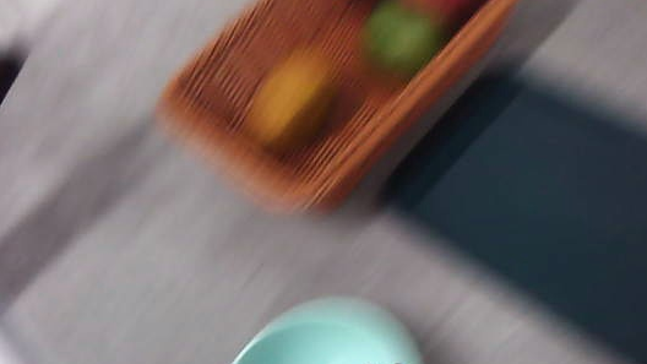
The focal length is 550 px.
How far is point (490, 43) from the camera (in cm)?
48.3
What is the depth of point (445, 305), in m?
0.38
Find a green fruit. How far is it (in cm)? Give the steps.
Pixel: (402, 38)
Edge pixels: (382, 67), (418, 12)
Size in pixels = √((418 − 382)² + (67 − 12)²) = 66 px
Physical size ≈ 5.3 cm
Depth = focal length × physical size / size in pixels = 550 × 5.3 / 66 = 44.2 cm
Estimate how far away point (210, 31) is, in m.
0.59
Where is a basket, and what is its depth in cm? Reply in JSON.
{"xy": [204, 103], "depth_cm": 48.6}
